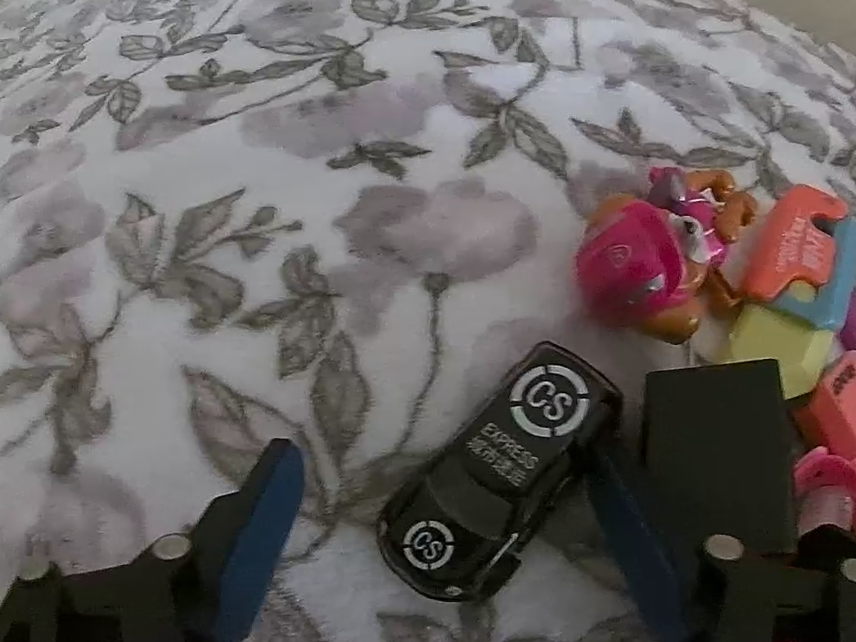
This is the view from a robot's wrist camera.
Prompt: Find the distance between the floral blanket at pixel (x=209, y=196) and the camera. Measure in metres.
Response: 0.170m

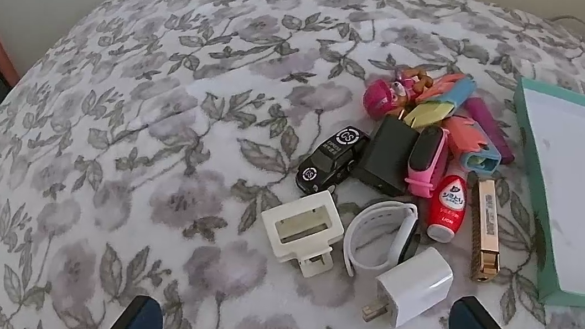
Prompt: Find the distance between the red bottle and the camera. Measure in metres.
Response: 0.240m

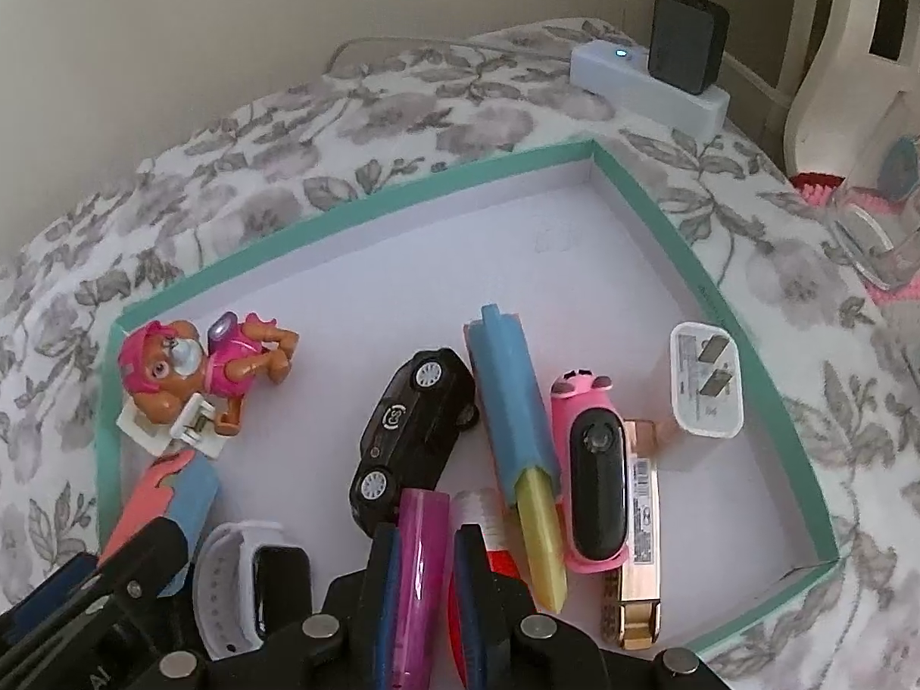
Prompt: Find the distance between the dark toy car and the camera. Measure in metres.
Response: 0.163m

